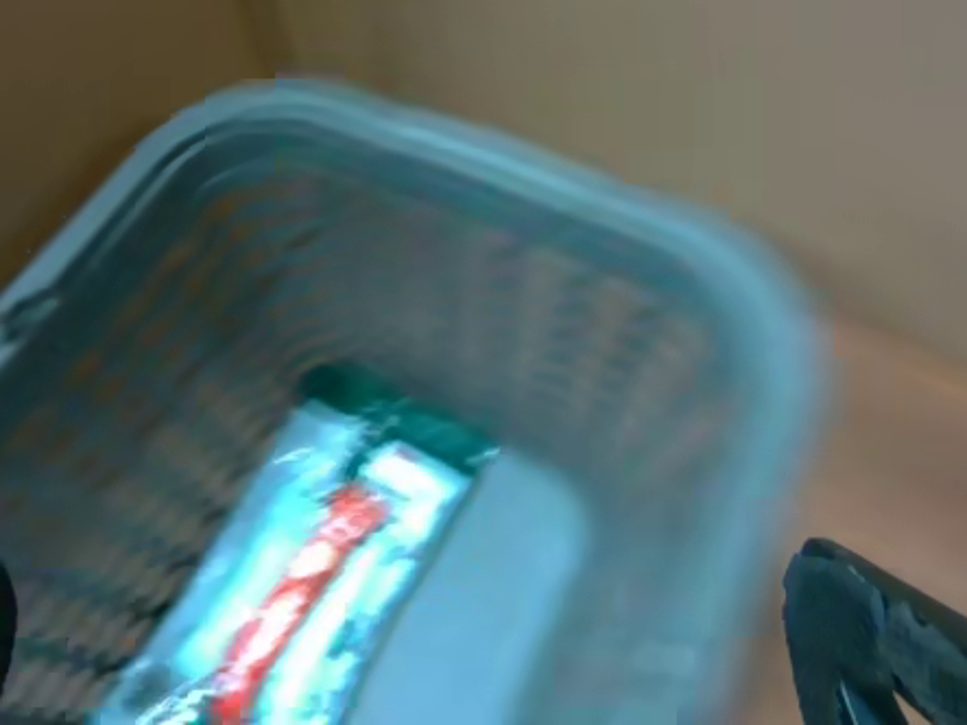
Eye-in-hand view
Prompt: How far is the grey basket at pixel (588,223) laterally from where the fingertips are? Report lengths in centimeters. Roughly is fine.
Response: right: 7

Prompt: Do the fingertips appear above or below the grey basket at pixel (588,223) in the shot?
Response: below

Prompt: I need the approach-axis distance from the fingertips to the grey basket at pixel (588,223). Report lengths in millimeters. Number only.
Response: 205

